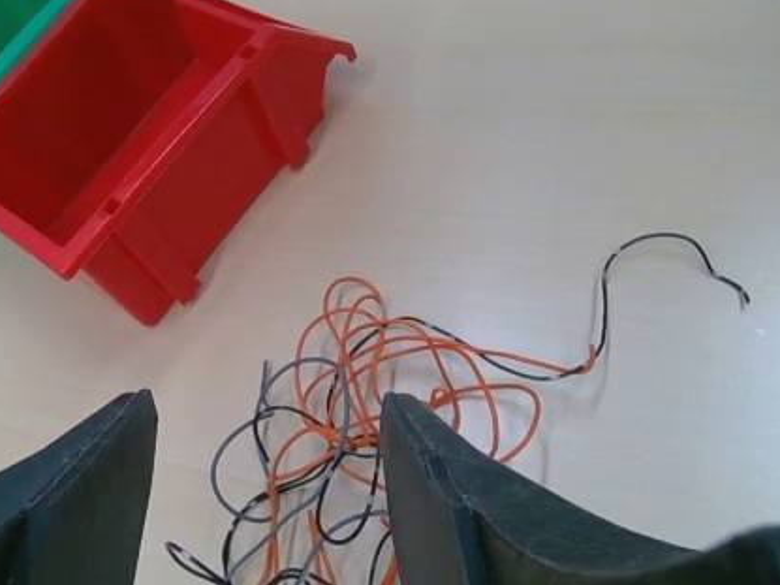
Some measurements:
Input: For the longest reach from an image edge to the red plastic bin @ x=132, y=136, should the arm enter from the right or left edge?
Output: right
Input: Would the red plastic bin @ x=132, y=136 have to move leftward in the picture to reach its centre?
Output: no
